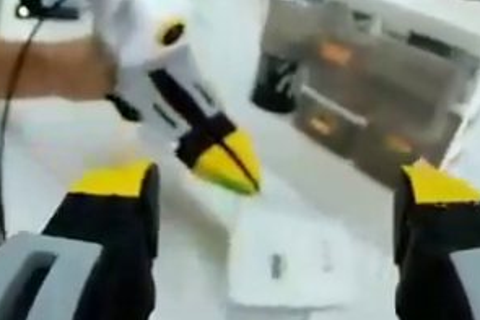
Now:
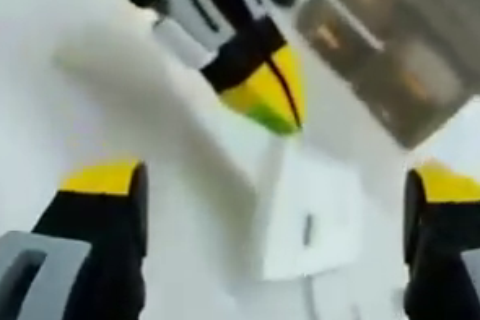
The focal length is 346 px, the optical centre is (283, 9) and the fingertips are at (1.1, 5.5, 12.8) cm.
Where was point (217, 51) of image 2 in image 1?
[178, 141]
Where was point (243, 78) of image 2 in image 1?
[196, 157]
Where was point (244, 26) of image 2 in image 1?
[199, 122]
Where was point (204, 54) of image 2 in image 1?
[172, 145]
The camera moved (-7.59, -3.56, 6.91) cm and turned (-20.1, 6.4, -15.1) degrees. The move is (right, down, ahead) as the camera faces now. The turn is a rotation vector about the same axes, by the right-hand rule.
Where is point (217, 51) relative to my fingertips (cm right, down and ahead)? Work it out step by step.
Match in image 1: (178, 141)
Lens distortion: too large to triangulate
Depth ≈ 16.7 cm
Right of the camera = (x - centre x) * depth / focal length = (217 - 283) * 16.7 / 346 = -3.2 cm
Down from the camera = (y - centre y) * depth / focal length = (51 - 9) * 16.7 / 346 = 2.0 cm
Offset = (right, down, depth) - fingertips = (-3.2, 2.0, 16.7) - (1.1, 5.5, 12.8) = (-4.3, -3.5, 3.9) cm
Between the fingers? no
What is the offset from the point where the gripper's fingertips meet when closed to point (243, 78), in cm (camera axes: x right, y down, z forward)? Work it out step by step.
Match in image 1: (196, 157)
Lens distortion: too large to triangulate
Depth ≈ 16.9 cm
Right of the camera = (x - centre x) * depth / focal length = (243 - 283) * 16.9 / 346 = -2.0 cm
Down from the camera = (y - centre y) * depth / focal length = (78 - 9) * 16.9 / 346 = 3.4 cm
Offset = (right, down, depth) - fingertips = (-2.0, 3.4, 16.9) - (1.1, 5.5, 12.8) = (-3.1, -2.1, 4.1) cm
Between the fingers? no
